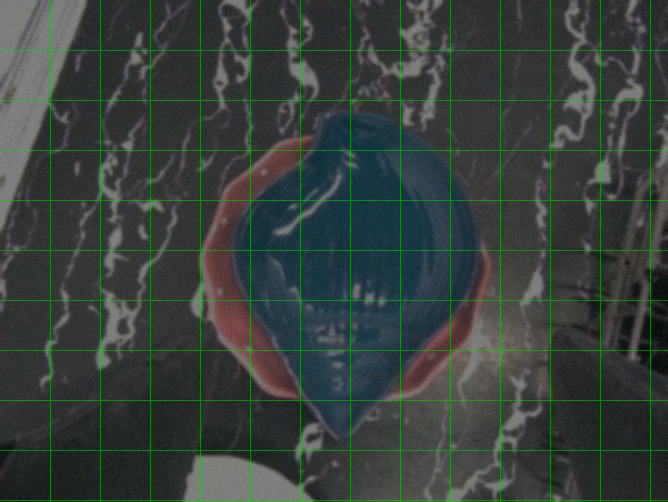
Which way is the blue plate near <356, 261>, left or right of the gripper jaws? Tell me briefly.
Going by the photo, left.
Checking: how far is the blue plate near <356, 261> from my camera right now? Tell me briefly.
Roughly 14.4 inches.
